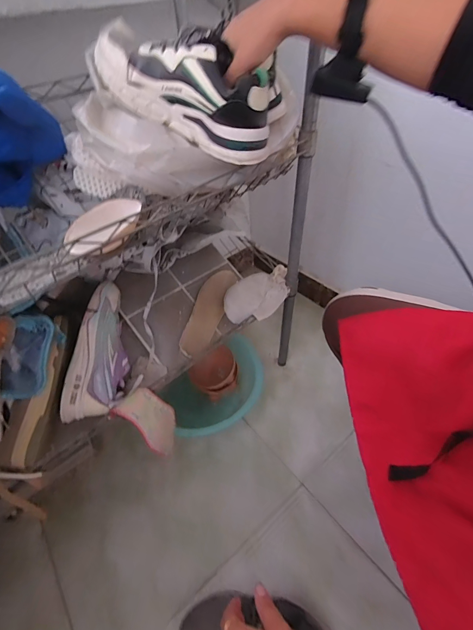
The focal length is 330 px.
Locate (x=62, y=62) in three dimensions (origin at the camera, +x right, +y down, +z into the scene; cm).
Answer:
(-30.4, -44.1, 53.5)

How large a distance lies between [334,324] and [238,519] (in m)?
0.487

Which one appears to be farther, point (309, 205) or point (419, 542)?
point (309, 205)

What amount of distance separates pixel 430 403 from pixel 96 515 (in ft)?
2.379

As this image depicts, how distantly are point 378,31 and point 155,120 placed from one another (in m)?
0.280

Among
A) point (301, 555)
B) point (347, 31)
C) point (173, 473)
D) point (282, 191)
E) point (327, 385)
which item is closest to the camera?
point (347, 31)

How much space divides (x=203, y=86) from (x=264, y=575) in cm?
84.1

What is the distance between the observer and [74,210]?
0.490m

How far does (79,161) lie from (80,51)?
25.2cm

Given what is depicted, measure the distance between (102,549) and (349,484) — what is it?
1.805 ft

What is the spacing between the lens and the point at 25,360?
0.507 meters

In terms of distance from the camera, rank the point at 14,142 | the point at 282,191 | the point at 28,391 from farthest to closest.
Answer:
the point at 282,191 → the point at 28,391 → the point at 14,142

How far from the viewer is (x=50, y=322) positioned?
528 mm

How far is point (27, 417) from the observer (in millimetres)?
505

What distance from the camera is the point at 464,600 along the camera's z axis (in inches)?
16.25

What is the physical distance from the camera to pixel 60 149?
1.469 ft

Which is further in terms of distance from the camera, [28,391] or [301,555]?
[301,555]

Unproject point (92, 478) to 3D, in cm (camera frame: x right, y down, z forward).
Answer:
(-35.2, 39.6, 81.0)

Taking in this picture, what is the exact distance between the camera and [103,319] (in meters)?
0.598

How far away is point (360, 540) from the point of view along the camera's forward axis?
700 millimetres

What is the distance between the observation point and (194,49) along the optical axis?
381 mm

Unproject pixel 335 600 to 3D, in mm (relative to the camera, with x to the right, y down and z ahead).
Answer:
(179, 517, 631)

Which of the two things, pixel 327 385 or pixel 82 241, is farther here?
pixel 327 385
